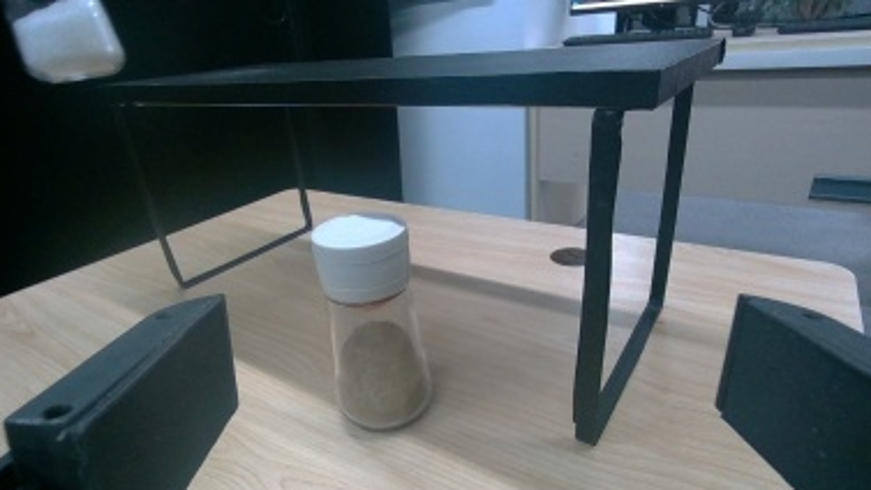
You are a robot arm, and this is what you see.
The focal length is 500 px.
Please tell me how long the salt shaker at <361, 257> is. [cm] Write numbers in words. Seventeen centimetres
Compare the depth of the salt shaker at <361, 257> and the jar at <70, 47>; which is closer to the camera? The salt shaker
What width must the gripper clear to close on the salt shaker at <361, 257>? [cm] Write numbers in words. Six centimetres
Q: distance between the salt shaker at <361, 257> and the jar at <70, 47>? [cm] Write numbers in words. Thirty-three centimetres
